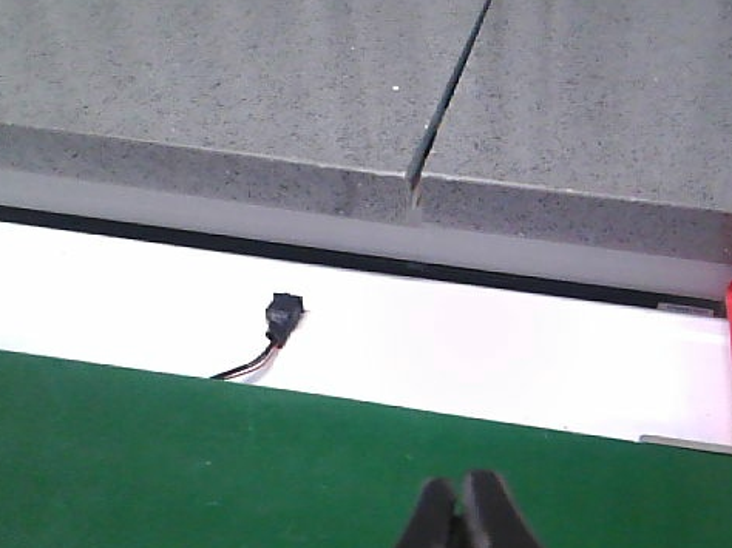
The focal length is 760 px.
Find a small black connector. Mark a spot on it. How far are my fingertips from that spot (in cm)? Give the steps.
Where the fingertips would meet: pixel (473, 537), depth ~ 11.7 cm
Small black connector: pixel (284, 311), depth ~ 51.2 cm
Forward = object depth - fingertip depth = 51.2 - 11.7 = 39.5 cm
Right of the fingertips ~ -11.7 cm
Down from the fingertips ~ -4.4 cm
Straight-line distance = sqrt(forward**2 + right**2 + down**2) = sqrt(39.5**2 + (-11.7)**2 + (-4.4)**2) = 41.4 cm
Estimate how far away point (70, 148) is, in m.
0.53
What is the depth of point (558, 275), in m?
0.54
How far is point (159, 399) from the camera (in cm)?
38.4
